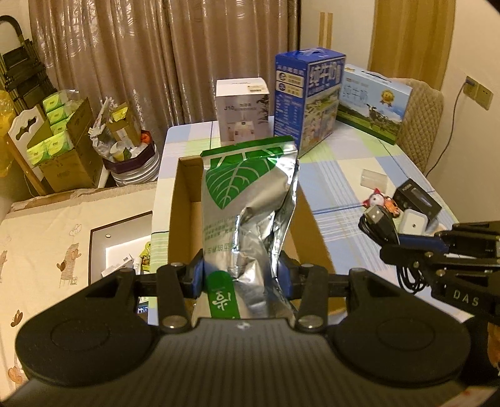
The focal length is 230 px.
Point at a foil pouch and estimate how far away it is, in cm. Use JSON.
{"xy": [249, 184], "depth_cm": 14.6}
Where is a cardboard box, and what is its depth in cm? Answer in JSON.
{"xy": [242, 100], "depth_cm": 54.7}
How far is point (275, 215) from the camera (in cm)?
14.3
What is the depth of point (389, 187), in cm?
55.3
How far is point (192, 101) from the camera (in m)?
1.53
